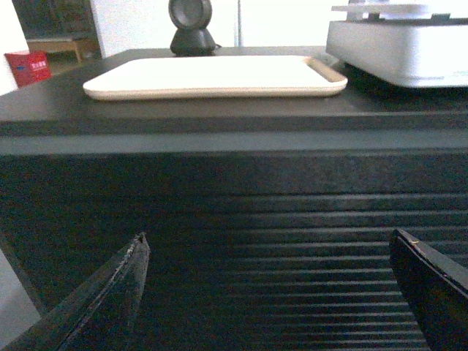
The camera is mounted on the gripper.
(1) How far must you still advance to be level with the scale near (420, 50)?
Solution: Approximately 21.9 centimeters.
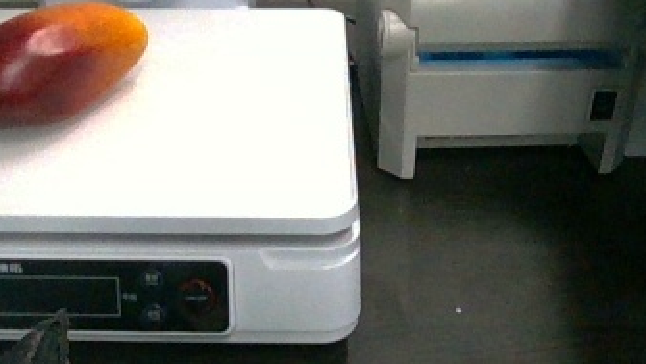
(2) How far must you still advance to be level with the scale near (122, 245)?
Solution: Approximately 21.4 centimeters.
